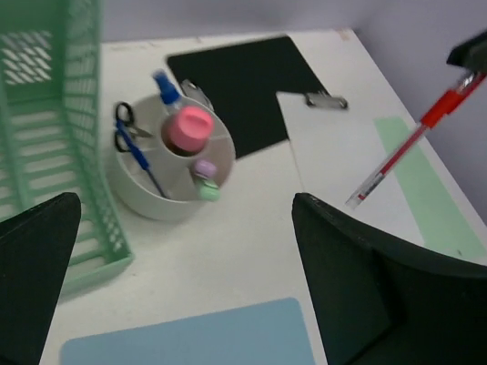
To centre the blue pen seen at (120,127) in view, should the wrist camera pan right or left? Answer: left
If a pointer landed on the red pen seen at (456,94) when it was meant for the blue pen seen at (120,127), which direction would correct it, left or right? Answer: left
To make 'the blue pen seen at (120,127) is ___ the camera than the red pen seen at (456,94)' true, which would you put in the blank, farther from or closer to? Answer: farther from
